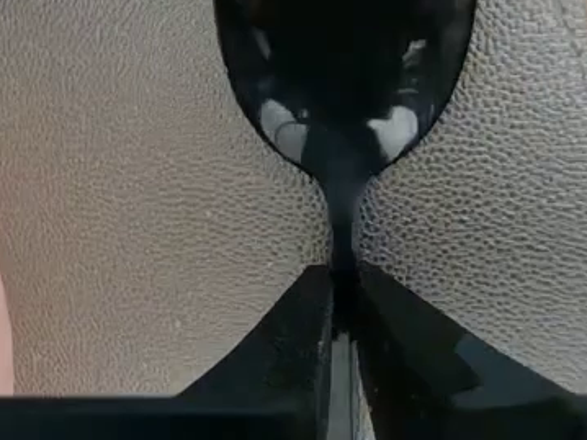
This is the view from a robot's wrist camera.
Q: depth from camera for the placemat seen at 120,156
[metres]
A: 0.108 m
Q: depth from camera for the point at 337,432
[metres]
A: 0.105 m
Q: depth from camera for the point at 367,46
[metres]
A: 0.085 m
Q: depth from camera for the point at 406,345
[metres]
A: 0.074 m
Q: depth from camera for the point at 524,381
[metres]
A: 0.061 m
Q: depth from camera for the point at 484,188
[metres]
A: 0.095 m
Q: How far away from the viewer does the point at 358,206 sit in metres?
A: 0.097 m
